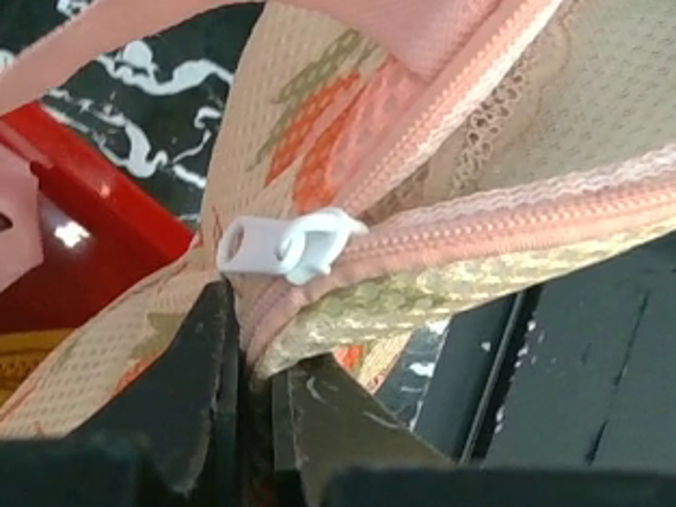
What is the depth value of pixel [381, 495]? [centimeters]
3.4 cm
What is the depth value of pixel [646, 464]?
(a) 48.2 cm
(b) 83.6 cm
(a) 48.2 cm
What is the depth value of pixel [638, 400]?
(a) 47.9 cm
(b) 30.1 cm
(a) 47.9 cm
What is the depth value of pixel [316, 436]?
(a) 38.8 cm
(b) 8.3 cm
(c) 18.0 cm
(b) 8.3 cm
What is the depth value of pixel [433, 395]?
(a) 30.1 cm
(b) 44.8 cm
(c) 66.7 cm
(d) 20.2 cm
(b) 44.8 cm
